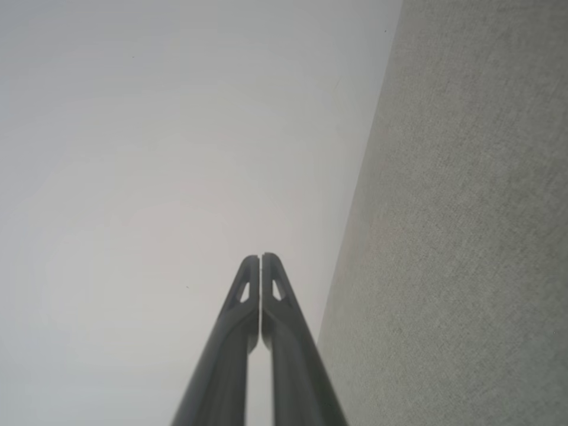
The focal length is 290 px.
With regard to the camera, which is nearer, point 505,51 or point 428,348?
point 505,51

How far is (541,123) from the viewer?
0.149m

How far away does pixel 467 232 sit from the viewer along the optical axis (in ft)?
0.650

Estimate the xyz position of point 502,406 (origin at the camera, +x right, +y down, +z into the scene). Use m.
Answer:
(0.122, 0.109, 0.170)

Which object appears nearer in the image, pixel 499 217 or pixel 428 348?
pixel 499 217

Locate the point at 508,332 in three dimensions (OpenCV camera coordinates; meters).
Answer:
(0.122, 0.065, 0.167)

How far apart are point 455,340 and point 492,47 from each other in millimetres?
187

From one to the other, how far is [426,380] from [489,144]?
182mm

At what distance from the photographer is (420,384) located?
246mm

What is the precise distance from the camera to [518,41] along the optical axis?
6.32 inches

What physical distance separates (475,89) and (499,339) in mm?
151

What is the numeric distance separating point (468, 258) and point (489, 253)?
1.7cm

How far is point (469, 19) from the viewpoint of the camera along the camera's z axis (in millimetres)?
199

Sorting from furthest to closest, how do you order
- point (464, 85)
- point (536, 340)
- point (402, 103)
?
point (402, 103)
point (464, 85)
point (536, 340)

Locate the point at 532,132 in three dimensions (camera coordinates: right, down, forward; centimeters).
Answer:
(12.4, -4.0, 15.3)

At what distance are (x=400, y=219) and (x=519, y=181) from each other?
0.127 metres

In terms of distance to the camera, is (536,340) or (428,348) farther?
(428,348)

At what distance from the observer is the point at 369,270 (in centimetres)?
35.5

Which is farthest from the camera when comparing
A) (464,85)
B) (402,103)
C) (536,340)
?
(402,103)

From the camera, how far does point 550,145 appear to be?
0.145 meters

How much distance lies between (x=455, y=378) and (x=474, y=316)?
0.165ft

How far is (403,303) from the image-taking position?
0.898ft

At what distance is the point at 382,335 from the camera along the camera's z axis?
1.033 feet
